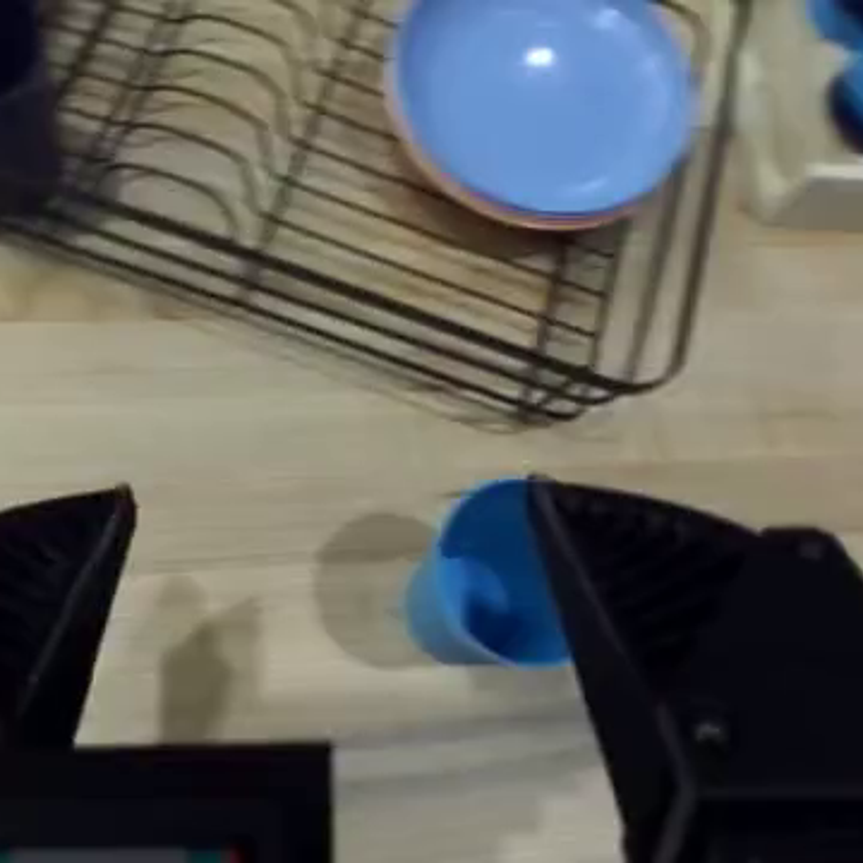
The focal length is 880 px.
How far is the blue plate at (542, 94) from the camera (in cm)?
52.1
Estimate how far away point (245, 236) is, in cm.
49.7
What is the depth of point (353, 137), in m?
0.530
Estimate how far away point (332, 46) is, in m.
0.552
